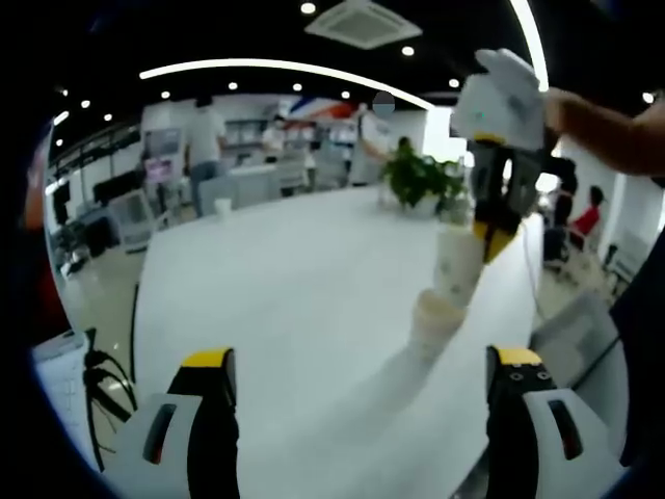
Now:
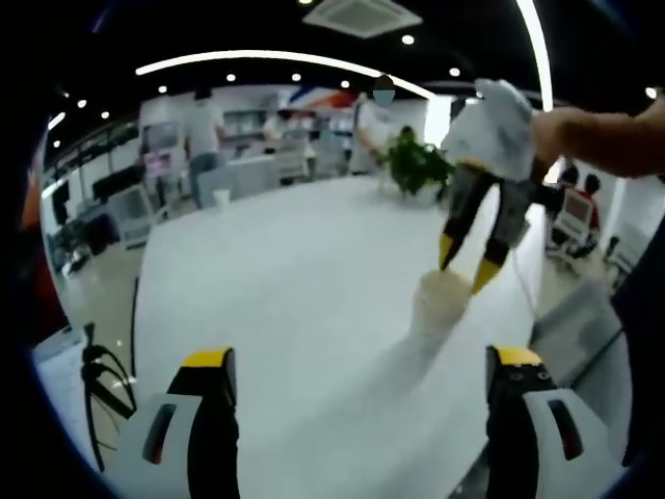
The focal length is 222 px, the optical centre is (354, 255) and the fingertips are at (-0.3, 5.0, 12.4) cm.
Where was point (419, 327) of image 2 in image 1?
[419, 338]
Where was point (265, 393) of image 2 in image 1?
[265, 398]
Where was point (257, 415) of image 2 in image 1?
[258, 418]
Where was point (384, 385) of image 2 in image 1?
[385, 392]
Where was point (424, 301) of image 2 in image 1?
[423, 315]
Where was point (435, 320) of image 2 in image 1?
[434, 332]
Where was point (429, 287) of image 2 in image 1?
[428, 300]
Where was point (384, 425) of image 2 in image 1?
[385, 431]
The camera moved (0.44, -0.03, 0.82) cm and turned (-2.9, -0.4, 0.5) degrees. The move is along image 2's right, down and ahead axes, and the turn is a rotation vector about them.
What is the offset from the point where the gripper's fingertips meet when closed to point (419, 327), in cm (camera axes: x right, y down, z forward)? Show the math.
Match in image 1: (419, 338)
Lens distortion: small
Without the rotation = (419, 338) rotated by (2.9, 0.4, -0.5) degrees = (420, 325)
Parallax in y = 325 - 327 = -2 px, too small to triangulate
Depth by eye ≈ 29.0 cm
Right of the camera ≈ 9.2 cm
Down from the camera ≈ 10.0 cm
From the fingertips = (right, down, depth) - fingertips = (9.2, 10.0, 29.0) - (-0.3, 5.0, 12.4) = (9.5, 5.0, 16.6) cm
Between the fingers? no
